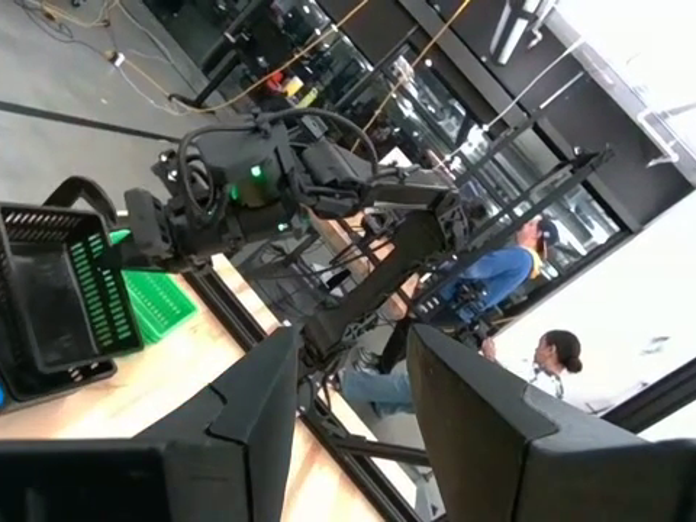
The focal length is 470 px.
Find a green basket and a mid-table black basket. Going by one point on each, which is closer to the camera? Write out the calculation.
Green basket: pixel (164, 306), depth ≈ 64.4 cm
Mid-table black basket: pixel (64, 297), depth ≈ 49.7 cm
Depths: 49.7 < 64.4
Closer to the camera: mid-table black basket
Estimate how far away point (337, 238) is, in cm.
203.0
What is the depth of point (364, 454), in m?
0.80
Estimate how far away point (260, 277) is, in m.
2.61
